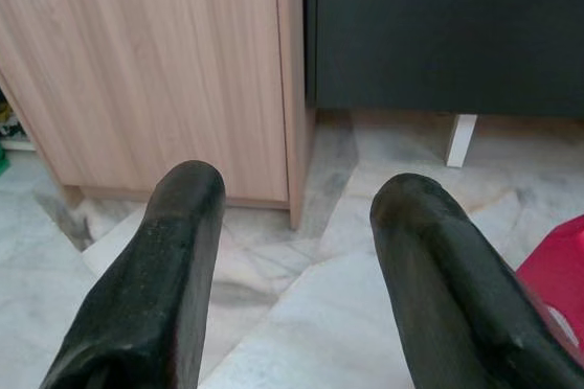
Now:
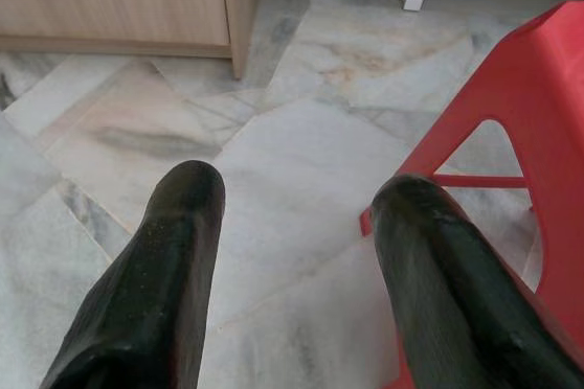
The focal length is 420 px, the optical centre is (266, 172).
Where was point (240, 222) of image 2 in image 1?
[296, 377]
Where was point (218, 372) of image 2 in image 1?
out of view
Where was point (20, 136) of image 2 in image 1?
[94, 277]
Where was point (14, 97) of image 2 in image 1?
[92, 240]
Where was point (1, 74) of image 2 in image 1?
[84, 218]
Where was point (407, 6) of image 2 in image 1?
[450, 163]
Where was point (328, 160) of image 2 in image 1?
[383, 314]
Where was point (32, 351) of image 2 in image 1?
out of view
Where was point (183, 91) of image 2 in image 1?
[243, 240]
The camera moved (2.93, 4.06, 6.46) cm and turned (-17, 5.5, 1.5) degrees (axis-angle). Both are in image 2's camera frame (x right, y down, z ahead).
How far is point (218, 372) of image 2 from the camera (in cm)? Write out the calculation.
Match in image 1: out of view, so can't triangulate
Estimated depth: about 56.7 cm
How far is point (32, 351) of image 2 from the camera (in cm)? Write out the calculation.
Match in image 1: out of view, so can't triangulate
Estimated depth: about 58.7 cm
